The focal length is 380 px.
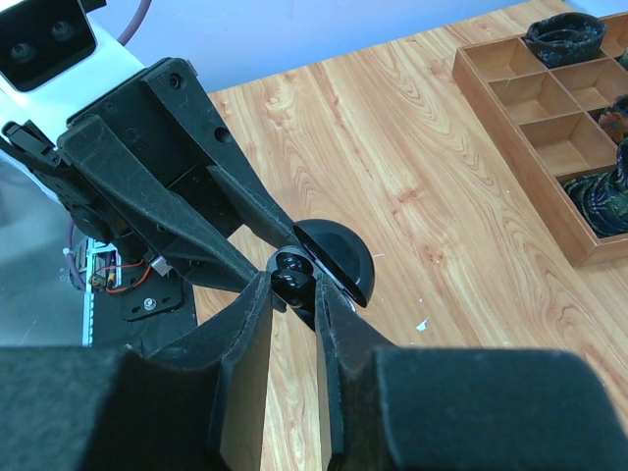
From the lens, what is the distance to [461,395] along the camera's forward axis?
0.03m

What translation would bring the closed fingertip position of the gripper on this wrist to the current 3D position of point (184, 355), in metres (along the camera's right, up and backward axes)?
(-0.017, -0.003, 0.078)

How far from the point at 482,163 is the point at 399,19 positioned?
1.100ft

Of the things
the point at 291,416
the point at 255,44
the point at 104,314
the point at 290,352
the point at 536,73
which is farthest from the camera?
the point at 255,44

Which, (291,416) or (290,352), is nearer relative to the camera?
(291,416)

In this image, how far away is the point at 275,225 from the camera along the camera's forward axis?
0.595ft

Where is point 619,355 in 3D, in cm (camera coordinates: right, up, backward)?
(28.7, -11.4, -35.1)

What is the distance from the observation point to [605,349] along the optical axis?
13.97 inches

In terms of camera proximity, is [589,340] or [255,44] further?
[255,44]

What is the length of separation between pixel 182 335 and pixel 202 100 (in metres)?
0.30

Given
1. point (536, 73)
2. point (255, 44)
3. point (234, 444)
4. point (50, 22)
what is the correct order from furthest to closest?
point (255, 44) > point (536, 73) > point (50, 22) > point (234, 444)

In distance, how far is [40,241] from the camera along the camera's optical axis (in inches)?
19.98

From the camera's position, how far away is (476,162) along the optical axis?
0.49 meters

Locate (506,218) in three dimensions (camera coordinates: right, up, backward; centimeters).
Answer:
(22.9, 1.7, -44.3)

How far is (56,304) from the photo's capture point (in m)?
0.45

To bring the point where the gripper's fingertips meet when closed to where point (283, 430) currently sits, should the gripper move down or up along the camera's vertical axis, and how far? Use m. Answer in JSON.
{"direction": "down", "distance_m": 0.163}

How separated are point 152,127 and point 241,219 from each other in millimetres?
70

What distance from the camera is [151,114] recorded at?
189 mm

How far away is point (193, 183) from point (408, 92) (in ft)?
1.53

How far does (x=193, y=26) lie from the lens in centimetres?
58.2

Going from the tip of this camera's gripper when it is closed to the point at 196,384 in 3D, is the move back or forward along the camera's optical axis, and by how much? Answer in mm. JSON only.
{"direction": "back", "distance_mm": 104}

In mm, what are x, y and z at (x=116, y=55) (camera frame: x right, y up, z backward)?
(-93, 85, -181)

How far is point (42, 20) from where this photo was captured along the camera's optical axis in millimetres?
149

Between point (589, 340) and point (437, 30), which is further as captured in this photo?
point (437, 30)

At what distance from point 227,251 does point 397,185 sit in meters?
0.35

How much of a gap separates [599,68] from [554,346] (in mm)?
392

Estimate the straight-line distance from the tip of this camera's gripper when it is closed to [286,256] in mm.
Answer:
18
